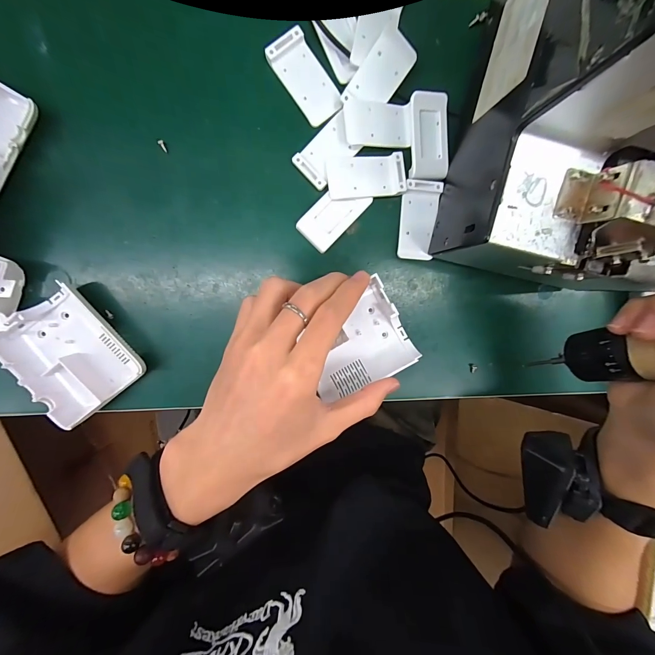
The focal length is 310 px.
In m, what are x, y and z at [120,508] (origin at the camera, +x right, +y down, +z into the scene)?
(-0.129, 0.113, 0.192)

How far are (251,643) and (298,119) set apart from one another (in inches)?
12.90

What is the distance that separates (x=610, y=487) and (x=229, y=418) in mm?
248

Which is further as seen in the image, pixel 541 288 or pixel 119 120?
pixel 541 288

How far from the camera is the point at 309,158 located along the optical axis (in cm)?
21.6

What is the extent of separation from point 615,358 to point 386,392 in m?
0.133

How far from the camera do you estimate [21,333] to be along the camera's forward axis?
0.702ft

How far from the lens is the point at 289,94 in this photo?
214mm

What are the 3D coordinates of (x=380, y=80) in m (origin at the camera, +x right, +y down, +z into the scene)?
(0.036, -0.168, 0.209)

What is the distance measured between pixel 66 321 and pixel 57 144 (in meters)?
0.121

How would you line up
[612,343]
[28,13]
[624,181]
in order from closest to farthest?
[624,181] < [612,343] < [28,13]

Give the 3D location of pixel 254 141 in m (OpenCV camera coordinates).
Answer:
(-0.052, -0.132, 0.219)

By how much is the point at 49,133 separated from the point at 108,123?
39 millimetres

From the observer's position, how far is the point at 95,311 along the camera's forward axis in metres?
0.208

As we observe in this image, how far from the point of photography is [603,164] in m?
0.157

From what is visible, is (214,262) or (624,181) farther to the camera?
(214,262)

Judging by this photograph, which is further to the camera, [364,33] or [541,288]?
[541,288]

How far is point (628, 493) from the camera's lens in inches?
7.54

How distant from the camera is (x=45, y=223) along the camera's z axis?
0.216 meters

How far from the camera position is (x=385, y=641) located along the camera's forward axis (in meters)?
0.199

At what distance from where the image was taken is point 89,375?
21.6 cm

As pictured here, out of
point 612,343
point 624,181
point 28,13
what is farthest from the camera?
point 28,13

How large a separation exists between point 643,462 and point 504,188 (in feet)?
0.573
